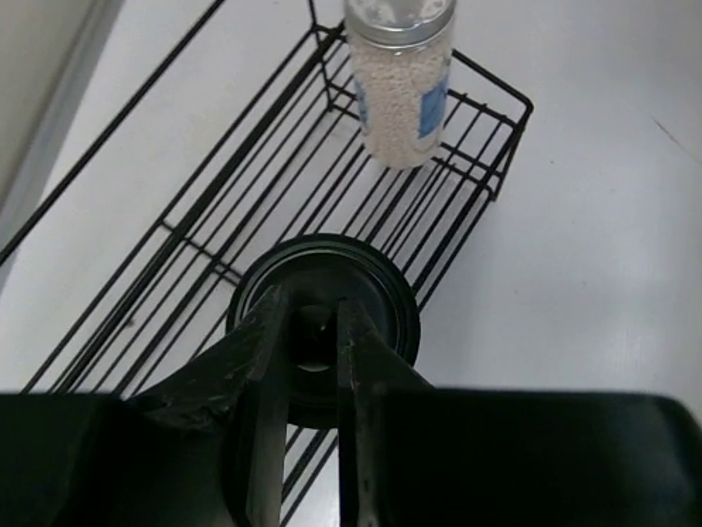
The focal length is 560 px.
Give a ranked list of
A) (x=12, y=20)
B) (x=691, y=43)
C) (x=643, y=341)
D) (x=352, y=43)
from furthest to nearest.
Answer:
(x=691, y=43), (x=12, y=20), (x=643, y=341), (x=352, y=43)

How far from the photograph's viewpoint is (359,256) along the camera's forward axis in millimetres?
180

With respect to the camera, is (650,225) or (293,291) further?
(650,225)

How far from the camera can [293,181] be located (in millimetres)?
564

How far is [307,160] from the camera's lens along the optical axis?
0.57 meters

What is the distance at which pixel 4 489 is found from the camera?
30 mm

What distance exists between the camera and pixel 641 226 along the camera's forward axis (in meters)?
0.53

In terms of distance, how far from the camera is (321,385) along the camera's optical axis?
0.543ft

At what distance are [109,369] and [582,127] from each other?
0.52 meters

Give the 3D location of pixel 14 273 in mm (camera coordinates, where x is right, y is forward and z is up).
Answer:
(-346, 560, -10)

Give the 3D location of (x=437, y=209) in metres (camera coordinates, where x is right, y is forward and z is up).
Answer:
(0.084, 0.547, 0.053)

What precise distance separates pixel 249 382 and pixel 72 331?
0.51 metres

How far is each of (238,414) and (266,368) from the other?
0.070 ft

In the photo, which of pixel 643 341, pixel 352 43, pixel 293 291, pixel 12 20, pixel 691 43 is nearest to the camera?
pixel 293 291

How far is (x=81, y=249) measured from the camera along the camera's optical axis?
22.08 inches

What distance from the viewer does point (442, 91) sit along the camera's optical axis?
340 millimetres

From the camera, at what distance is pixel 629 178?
0.55m

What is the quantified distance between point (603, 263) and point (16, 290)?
0.58 meters

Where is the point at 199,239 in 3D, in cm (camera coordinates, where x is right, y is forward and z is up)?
(-15.2, 55.5, 2.4)

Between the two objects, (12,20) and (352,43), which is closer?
(352,43)

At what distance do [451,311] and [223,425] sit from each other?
1.535 feet

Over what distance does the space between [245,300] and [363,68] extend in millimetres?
185

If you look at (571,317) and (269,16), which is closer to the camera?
(571,317)
